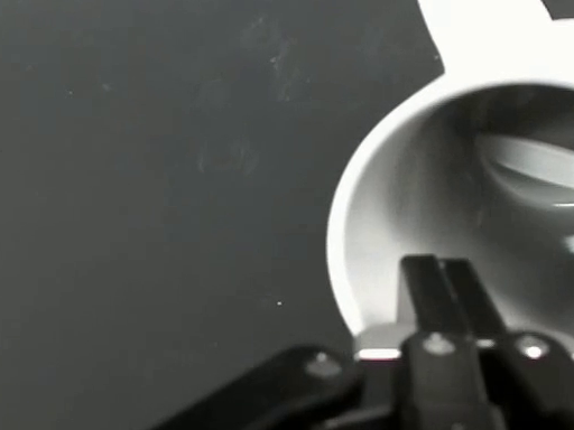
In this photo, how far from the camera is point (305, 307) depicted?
1.154ft

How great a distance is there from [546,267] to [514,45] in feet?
0.34

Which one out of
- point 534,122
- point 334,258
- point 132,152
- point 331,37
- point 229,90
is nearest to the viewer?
point 334,258

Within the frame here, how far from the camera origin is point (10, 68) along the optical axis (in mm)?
363

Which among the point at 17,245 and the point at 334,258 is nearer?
the point at 334,258

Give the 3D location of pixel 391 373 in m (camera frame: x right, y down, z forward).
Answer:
(0.017, 0.025, 0.130)

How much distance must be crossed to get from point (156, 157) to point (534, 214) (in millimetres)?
158

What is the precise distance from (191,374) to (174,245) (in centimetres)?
6.6

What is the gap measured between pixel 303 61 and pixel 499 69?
153 millimetres

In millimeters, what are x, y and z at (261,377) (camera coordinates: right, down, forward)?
(-4, 24, 119)

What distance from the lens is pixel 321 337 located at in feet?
1.16

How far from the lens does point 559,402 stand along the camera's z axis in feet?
0.35

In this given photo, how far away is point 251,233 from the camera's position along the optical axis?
348 millimetres

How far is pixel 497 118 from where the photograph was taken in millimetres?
280

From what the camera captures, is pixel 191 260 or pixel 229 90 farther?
pixel 191 260

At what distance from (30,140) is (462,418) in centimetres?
31.0

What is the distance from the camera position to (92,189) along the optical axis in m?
0.37

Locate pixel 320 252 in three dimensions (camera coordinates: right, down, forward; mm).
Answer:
(14, 16, 339)

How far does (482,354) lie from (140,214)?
0.838 feet

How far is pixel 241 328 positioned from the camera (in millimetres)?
368

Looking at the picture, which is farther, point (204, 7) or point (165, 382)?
point (165, 382)

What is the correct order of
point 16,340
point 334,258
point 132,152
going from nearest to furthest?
1. point 334,258
2. point 132,152
3. point 16,340

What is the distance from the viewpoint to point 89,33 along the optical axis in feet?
1.12
